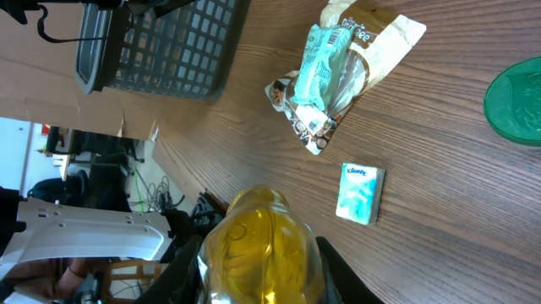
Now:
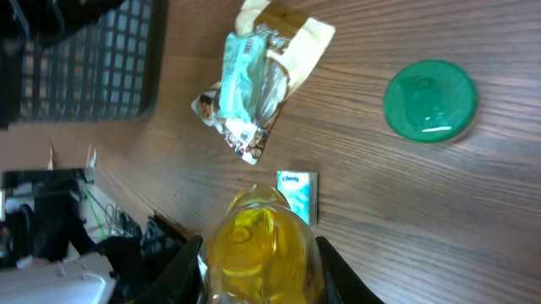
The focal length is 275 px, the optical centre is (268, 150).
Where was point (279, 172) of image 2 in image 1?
[344, 164]
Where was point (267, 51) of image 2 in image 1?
[351, 44]
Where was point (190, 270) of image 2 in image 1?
on the gripper
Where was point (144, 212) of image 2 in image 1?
[196, 189]
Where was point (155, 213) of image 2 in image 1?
[206, 191]
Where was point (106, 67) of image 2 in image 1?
[188, 47]
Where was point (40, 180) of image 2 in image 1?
[98, 151]
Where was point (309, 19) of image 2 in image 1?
[400, 15]
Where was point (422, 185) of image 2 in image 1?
[507, 196]
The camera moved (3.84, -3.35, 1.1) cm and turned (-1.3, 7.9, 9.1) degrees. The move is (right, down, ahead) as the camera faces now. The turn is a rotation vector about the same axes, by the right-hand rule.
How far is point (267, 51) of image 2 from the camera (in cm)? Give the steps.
In image 1: (351, 44)
Lens distortion: small
Corrected for the turn = (351, 44) rotated by (1.3, -7.9, -9.1) degrees = (294, 31)
Parallax in x = 294 − 267 = 27 px
Pixels from centre = 294 − 268 = 26 px
Depth = (focal length × move right − pixels from centre × move ahead) / parallax = (275 × 3.84 − 26 × 1.1) / 27 = (1056 − 28.6) / 27 = 1027.4 / 27 = 38.1 cm
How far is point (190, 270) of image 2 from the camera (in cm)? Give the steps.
In image 1: it moves with the camera, so can't triangulate
Depth by eye ≈ 8.0 cm
